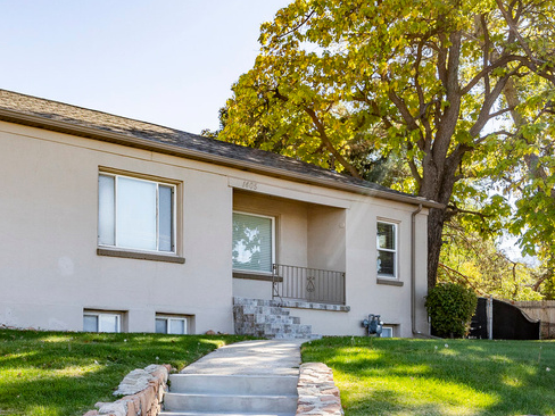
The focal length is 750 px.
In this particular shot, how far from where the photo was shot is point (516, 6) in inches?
877

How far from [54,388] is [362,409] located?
8.74 feet

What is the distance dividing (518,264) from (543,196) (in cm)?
2190

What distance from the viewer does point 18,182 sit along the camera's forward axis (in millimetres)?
11862

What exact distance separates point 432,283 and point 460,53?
6.98 metres

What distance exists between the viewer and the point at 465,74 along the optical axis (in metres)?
26.3

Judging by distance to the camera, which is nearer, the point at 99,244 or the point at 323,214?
the point at 99,244

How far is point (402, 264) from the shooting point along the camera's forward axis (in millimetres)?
19467

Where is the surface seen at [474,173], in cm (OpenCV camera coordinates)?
(591, -100, 2421)

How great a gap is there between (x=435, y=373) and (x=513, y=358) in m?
2.76

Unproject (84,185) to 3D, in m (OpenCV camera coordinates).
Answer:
(-3.37, -0.40, 12.83)

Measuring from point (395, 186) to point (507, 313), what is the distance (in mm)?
7349

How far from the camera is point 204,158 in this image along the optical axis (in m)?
14.9

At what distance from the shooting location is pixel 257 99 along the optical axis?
24412 mm

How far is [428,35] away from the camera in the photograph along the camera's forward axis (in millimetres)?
22252

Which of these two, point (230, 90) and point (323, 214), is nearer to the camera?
point (323, 214)

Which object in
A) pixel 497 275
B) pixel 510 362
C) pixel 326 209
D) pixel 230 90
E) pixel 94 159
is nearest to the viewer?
pixel 510 362

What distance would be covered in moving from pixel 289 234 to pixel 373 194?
2.27 metres

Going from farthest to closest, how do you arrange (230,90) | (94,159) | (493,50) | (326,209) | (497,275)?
(497,275) > (230,90) > (493,50) > (326,209) > (94,159)

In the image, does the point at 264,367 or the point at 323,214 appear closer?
the point at 264,367

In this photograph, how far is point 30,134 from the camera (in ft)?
39.8

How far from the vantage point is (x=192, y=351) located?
31.3 feet

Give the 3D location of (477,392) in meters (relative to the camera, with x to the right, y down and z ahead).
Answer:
(1.97, 1.86, 7.75)
